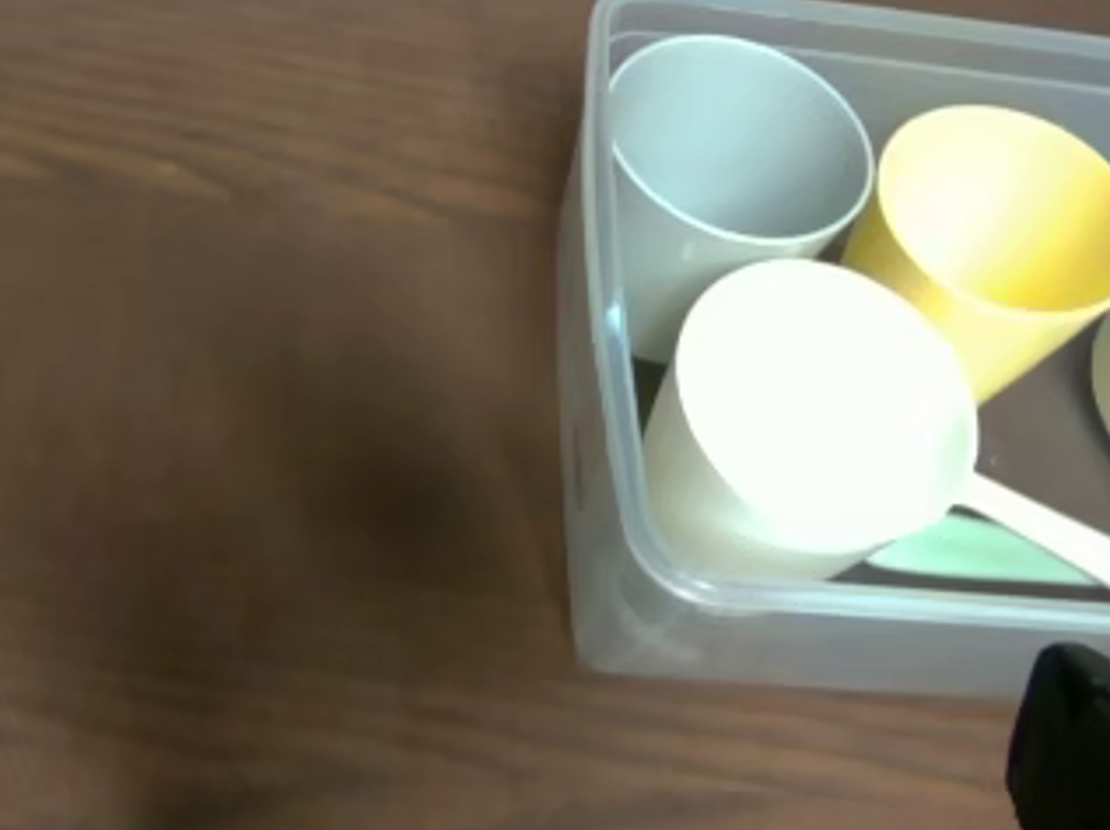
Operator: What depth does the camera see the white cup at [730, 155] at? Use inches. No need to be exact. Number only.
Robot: 14
